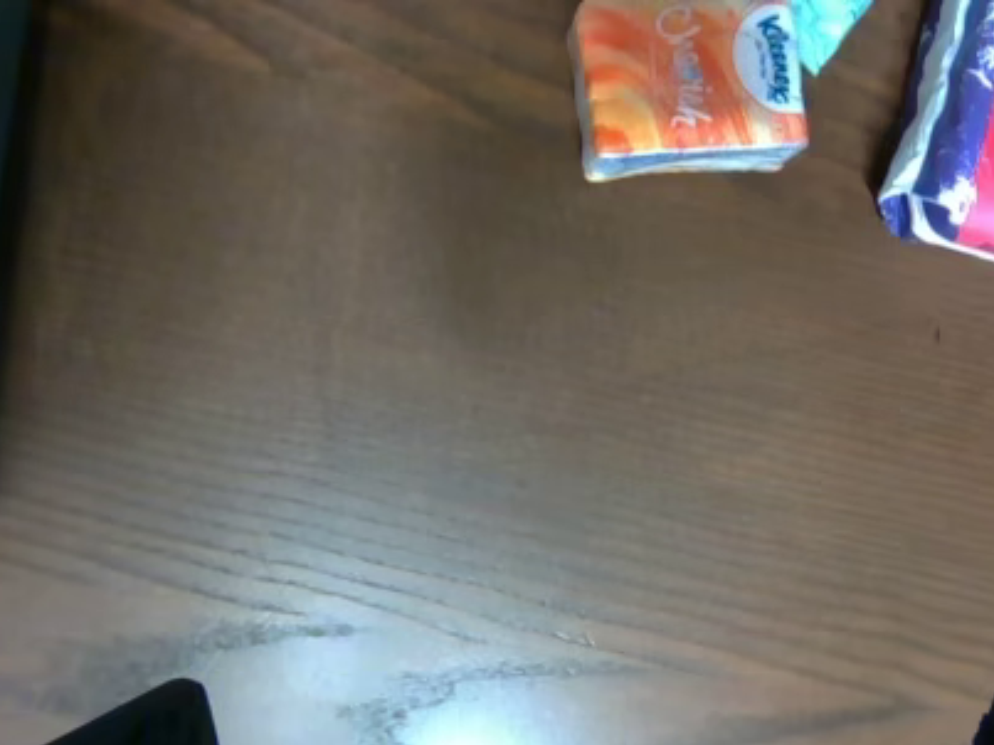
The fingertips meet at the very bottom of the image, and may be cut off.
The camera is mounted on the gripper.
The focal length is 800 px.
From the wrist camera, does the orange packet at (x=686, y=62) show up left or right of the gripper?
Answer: right
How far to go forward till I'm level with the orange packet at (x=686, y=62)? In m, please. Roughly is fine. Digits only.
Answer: 0.21
